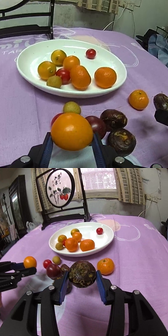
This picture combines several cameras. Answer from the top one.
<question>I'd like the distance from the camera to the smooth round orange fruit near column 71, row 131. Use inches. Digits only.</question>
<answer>3.9</answer>
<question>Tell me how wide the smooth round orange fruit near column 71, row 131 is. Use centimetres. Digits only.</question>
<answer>3.6</answer>
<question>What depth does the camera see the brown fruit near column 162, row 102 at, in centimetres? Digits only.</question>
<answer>13.7</answer>
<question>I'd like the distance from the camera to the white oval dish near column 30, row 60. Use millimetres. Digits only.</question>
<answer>292</answer>
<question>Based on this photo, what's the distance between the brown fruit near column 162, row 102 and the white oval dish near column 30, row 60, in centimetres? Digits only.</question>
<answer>28.9</answer>
